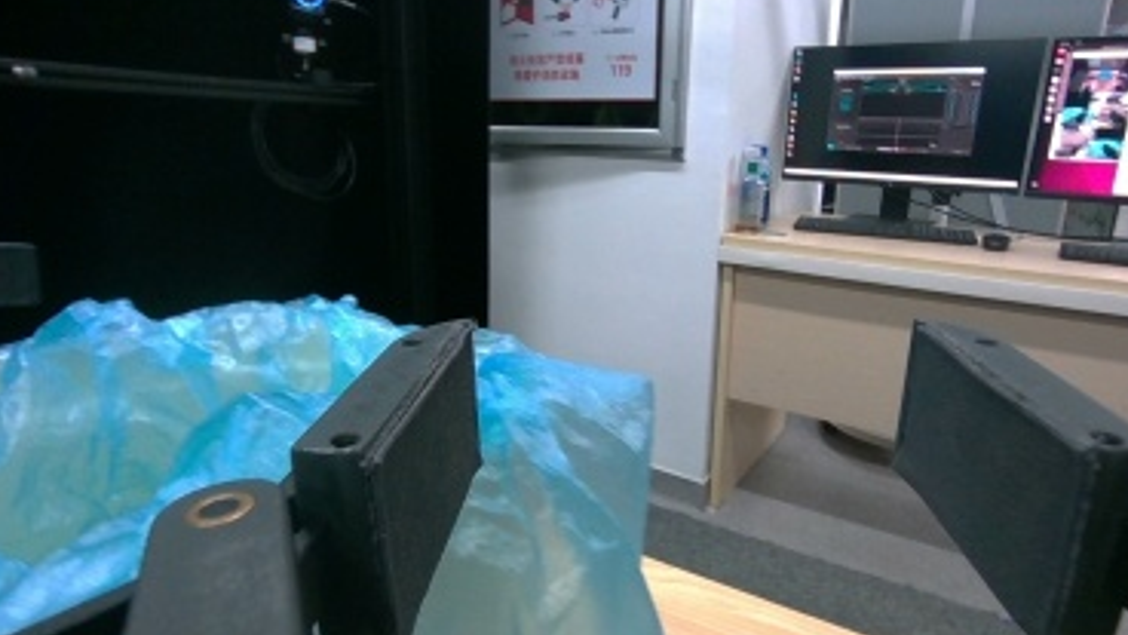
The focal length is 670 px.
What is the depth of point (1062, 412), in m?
0.07
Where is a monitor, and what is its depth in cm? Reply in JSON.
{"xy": [911, 111], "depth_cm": 167.0}
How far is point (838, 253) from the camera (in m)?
1.48
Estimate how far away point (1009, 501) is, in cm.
7.7
